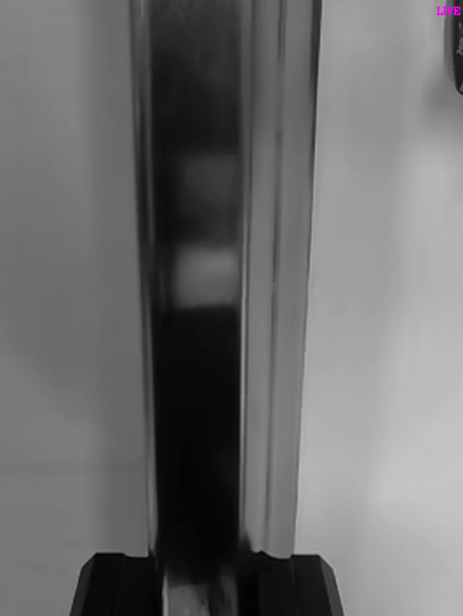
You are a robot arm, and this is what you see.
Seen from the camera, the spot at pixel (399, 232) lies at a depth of 112 mm.
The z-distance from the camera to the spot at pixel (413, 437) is 127 mm.
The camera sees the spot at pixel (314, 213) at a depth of 110 mm.
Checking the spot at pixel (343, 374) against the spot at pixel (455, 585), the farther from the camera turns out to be the spot at pixel (455, 585).
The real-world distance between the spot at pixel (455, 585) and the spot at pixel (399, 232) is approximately 75 mm.
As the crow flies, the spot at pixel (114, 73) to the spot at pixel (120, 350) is 47 mm.
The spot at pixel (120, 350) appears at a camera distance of 120 mm.
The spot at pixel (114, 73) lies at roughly 102 mm from the camera.
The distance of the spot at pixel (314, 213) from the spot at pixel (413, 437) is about 46 mm.
